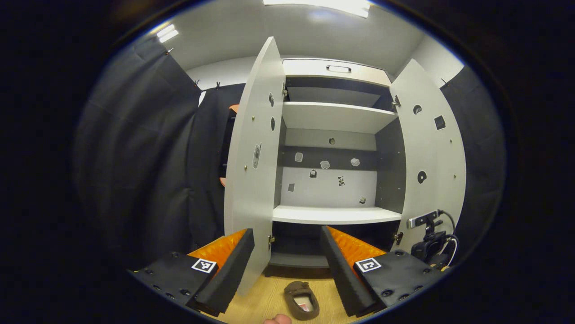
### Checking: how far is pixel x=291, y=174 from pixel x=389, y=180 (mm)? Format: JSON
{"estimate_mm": 500}

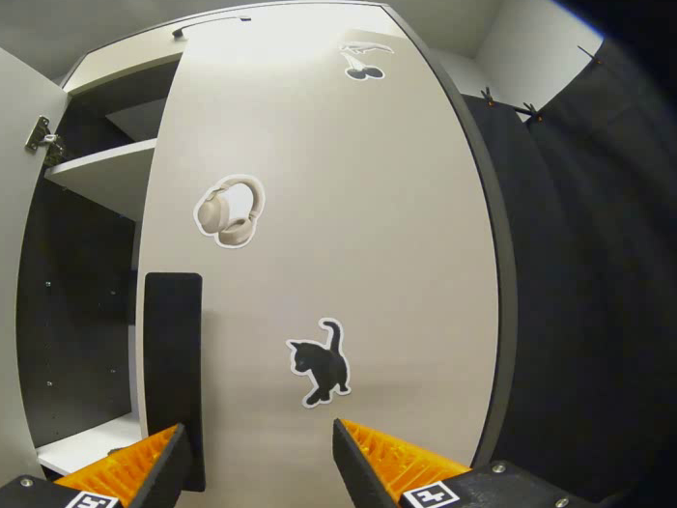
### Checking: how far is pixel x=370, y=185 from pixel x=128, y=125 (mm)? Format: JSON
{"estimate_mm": 451}

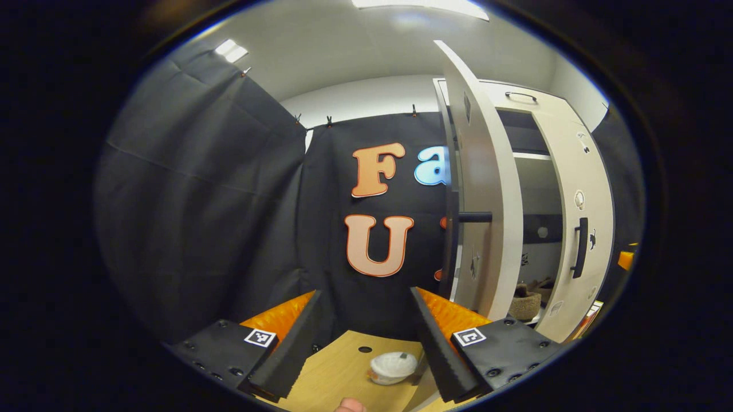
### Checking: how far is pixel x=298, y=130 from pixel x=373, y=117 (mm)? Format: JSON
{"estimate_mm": 532}

